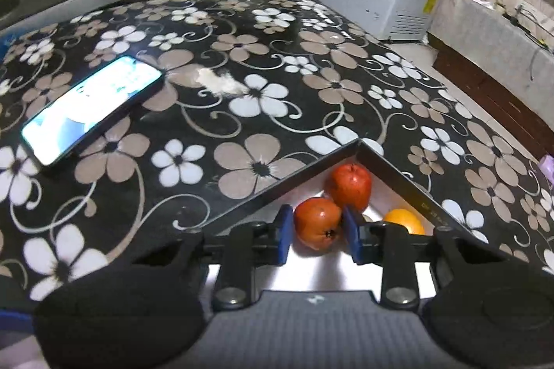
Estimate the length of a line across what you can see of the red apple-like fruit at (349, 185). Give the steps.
Physical span ≈ 2.9 cm
Edges: (326, 181), (371, 190)
Span in the image = √((371 − 326)² + (190 − 181)²) = 46 px
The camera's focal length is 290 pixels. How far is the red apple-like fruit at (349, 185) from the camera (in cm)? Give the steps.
Distance = focal length × physical span ÷ span in the image = 290 × 2.9 ÷ 46 = 18.3 cm
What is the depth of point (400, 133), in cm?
29.3
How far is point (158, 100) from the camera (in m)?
0.236
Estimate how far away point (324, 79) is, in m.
0.330
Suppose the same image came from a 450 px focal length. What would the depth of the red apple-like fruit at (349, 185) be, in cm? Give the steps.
Distance = focal length × physical span ÷ span in the image = 450 × 2.9 ÷ 46 = 28.4 cm
